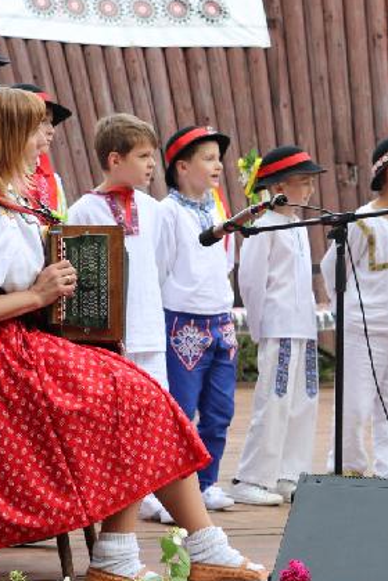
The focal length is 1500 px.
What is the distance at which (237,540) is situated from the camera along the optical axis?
497 centimetres

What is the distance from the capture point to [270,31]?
32.8 feet

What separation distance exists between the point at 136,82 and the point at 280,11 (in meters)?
1.13

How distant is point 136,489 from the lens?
151 inches

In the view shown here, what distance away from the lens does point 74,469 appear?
3.77 meters

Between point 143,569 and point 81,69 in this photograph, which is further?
point 81,69

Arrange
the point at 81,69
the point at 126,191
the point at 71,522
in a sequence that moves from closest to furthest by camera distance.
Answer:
the point at 71,522
the point at 126,191
the point at 81,69

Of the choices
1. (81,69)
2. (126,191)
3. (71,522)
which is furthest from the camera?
(81,69)

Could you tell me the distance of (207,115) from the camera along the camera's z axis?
32.5 ft

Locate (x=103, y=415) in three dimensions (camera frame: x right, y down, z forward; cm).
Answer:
(-23, 32, 380)

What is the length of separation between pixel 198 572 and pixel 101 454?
49cm

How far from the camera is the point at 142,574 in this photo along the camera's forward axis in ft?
13.3

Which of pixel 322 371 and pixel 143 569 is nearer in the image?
pixel 143 569

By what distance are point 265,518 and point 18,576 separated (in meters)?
2.56

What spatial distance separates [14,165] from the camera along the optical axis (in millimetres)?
3862

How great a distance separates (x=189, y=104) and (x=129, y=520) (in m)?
6.15

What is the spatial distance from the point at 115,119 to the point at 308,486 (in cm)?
215

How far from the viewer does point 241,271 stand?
6209 mm

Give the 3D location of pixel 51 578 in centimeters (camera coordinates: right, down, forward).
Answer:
(-40, 81, 420)

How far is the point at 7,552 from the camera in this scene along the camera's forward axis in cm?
466

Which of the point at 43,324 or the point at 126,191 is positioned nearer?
the point at 43,324

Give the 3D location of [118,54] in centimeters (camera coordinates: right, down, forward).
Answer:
(-48, -152, 967)

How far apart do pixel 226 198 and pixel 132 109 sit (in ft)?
2.78
